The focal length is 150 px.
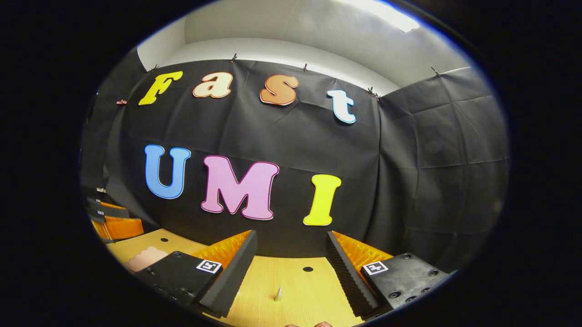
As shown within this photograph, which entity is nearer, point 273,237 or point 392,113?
point 273,237

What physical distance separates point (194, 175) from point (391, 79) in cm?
328.4

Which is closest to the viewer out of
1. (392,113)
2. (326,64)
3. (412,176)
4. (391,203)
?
(412,176)

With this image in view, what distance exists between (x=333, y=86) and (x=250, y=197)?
90.7 cm

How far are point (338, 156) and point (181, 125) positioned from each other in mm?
860

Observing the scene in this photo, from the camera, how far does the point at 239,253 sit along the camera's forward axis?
8.9 centimetres

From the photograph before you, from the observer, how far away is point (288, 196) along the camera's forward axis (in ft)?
2.173

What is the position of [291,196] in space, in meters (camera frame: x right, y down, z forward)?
(-0.003, 0.157, 0.664)

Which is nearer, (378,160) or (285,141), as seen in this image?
(285,141)

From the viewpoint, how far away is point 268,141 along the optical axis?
26.25 inches

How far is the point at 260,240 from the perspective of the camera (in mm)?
642

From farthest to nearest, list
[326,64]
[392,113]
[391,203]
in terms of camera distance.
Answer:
1. [326,64]
2. [392,113]
3. [391,203]

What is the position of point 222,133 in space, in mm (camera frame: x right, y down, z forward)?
(-337, -185, 627)

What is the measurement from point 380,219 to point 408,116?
0.771m

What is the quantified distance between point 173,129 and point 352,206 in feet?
3.599

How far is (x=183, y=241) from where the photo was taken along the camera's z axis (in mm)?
573

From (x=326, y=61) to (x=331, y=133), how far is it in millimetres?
1518

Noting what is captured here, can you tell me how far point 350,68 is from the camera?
1452 millimetres

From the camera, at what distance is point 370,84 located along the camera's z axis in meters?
1.532

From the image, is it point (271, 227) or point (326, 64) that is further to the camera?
point (326, 64)

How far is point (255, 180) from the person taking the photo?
0.638m

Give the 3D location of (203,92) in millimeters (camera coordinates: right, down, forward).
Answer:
(-507, -486, 608)

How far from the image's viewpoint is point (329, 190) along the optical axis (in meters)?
0.698
